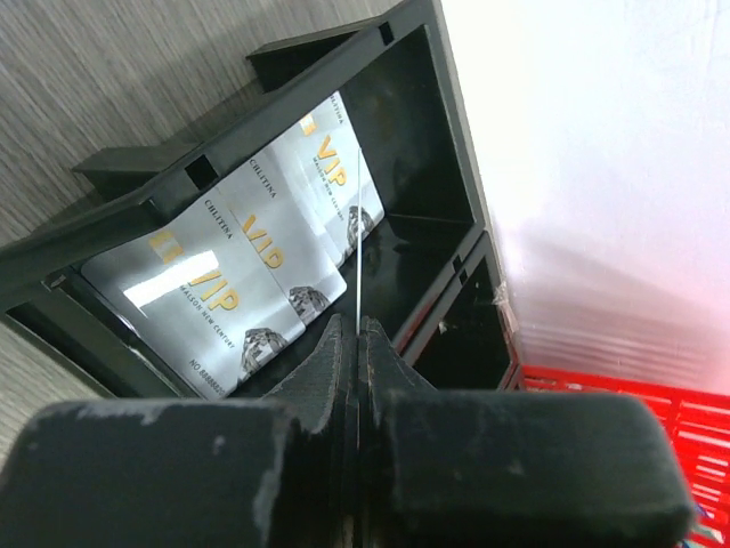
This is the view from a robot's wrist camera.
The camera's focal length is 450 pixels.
Operator: Kindly provide the distance between the point at (258,241) and the point at (603,301). I need it in centimetres. Just the number.
Robot: 40.7
Operator: the depth at the point at (603,301)? I need it in centimetres. Just the number.
Robot: 46.5
Operator: How far back from the lens is the point at (627,21)? I need it in centimetres. Just the number.
Robot: 28.9
Operator: is the point at (258,241) behind the point at (367,275) depth-wise
Yes or no?
Robot: no
